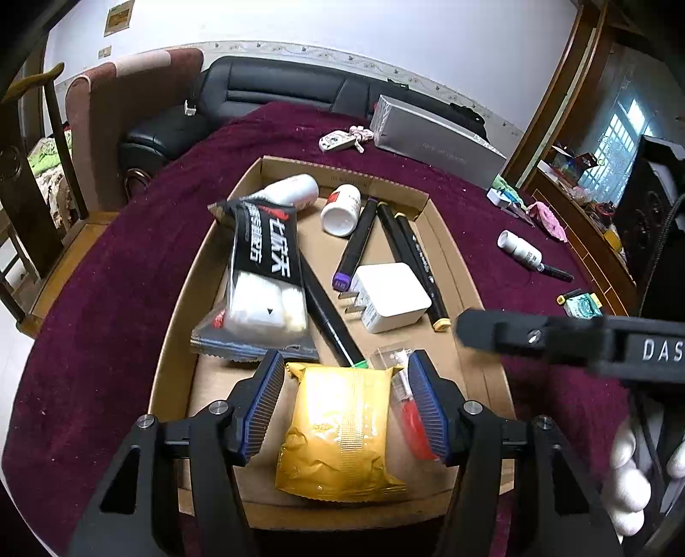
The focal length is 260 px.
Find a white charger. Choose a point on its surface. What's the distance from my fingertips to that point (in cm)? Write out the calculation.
Where the fingertips would meet: at (343, 357), depth: about 13.1 cm
White charger: at (392, 296), depth: about 17.6 cm
Forward = object depth - fingertip depth = 17.6 - 13.1 = 4.5 cm
Right of the fingertips: about 3.3 cm
Down from the fingertips: about -3.0 cm
Distance = sqrt(forward^2 + right^2 + down^2) = sqrt(4.5^2 + 3.3^2 + (-3.0)^2) = 6.3 cm
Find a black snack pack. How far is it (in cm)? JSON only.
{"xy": [261, 266], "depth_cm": 13.5}
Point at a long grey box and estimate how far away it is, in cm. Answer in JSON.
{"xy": [433, 142], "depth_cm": 43.6}
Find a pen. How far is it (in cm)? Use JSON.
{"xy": [556, 273], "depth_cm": 35.9}
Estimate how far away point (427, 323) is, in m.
0.202
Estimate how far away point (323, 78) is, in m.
1.064
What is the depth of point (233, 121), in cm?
36.9
